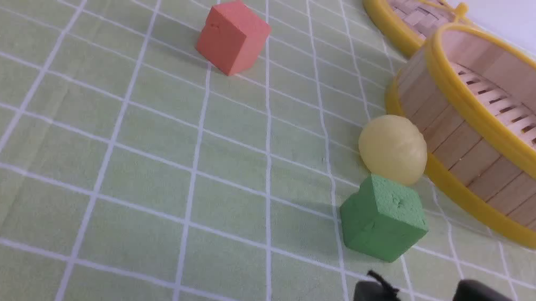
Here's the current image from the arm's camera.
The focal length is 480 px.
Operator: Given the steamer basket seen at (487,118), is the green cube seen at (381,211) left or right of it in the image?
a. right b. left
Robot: b.
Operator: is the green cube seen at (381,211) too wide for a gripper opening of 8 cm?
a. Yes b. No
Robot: b.
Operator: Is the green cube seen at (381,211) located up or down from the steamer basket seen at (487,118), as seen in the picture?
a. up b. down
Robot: b.
